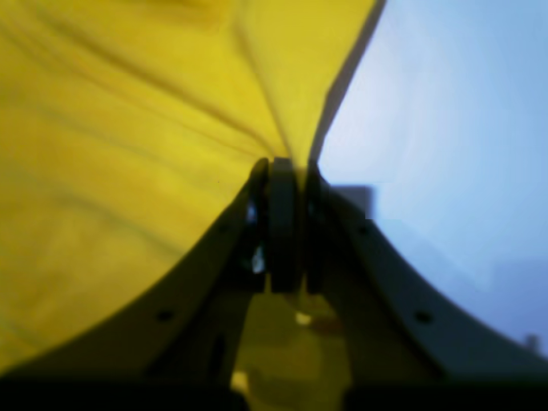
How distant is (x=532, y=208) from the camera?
0.115m

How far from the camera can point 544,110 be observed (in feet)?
0.358

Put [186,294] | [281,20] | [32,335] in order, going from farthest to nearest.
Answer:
[32,335]
[281,20]
[186,294]

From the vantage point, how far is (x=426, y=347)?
0.160 feet

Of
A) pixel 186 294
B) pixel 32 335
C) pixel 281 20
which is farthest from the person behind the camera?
pixel 32 335

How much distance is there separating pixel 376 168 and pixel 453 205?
0.111 ft

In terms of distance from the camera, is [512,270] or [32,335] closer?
[512,270]

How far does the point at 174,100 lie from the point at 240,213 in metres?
0.071

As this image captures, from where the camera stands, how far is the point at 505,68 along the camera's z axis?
4.31 inches

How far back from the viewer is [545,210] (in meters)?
0.114

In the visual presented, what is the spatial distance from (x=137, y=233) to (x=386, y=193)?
11.0 cm

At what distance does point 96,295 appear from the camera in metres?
0.155

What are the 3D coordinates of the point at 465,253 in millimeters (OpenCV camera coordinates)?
(77, 19, 122)

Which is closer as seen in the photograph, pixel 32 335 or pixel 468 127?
pixel 468 127

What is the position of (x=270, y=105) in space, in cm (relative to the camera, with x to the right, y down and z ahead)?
(-0.1, -3.8, 11.8)

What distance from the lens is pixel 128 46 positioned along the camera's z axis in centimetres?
13.4

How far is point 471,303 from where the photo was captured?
0.404ft

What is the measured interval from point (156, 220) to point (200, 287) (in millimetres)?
87

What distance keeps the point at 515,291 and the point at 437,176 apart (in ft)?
0.187

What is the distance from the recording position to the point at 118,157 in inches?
5.61

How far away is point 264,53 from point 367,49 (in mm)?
39

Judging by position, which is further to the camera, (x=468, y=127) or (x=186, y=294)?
(x=468, y=127)

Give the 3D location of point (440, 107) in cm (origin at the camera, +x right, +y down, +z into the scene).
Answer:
(6.4, -3.8, 11.6)
